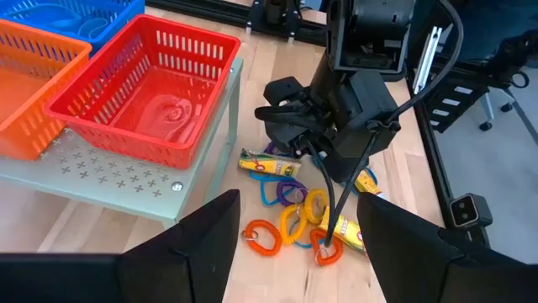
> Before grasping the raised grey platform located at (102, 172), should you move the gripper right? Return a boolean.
false
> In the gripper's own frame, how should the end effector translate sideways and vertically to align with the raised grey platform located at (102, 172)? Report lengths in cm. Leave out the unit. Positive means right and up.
-15.9, -4.0
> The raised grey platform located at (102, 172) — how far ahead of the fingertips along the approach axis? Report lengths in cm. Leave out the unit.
12.0
